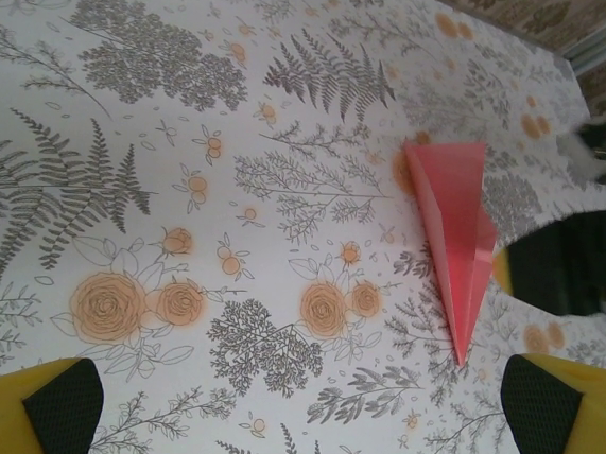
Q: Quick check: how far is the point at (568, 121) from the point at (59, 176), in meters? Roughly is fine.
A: About 0.71 m.
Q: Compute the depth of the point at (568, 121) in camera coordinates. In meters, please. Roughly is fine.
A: About 0.65 m.
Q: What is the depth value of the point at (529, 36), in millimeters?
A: About 698 mm.
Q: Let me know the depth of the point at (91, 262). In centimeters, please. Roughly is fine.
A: About 24 cm.
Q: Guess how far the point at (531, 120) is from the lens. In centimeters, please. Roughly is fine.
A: About 58 cm.
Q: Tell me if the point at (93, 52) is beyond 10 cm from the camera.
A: Yes.
